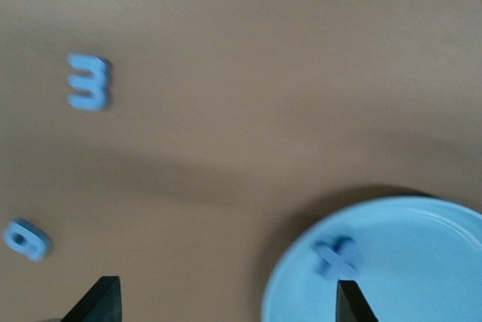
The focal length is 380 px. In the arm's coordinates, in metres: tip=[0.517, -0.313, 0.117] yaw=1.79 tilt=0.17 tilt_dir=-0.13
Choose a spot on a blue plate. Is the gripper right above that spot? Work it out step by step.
Blue plate: at (439, 273)
Spot straight below the gripper: (248, 198)
Error right in the image ≈ 0.147 m
Error up in the image ≈ -0.059 m
Image right, in the arm's axes = (cos(yaw), sin(yaw)) = (cos(1.79), sin(1.79)) = (-0.217, 0.976)
Image up, in the arm's axes = (-sin(yaw), cos(yaw)) = (-0.976, -0.217)
Move = error right × image right + error up × image up = 0.147 × (-0.217, 0.976) + (-0.059) × (-0.976, -0.217) = (0.026, 0.156) m
Target = tip + move = (0.517, -0.313) + (0.026, 0.156) = (0.543, -0.157) m
Distance to move = √(0.026² + 0.156²) = 0.158 m
Lined up (within 0.02 m)? 0.158 ≥ 0.02, so no
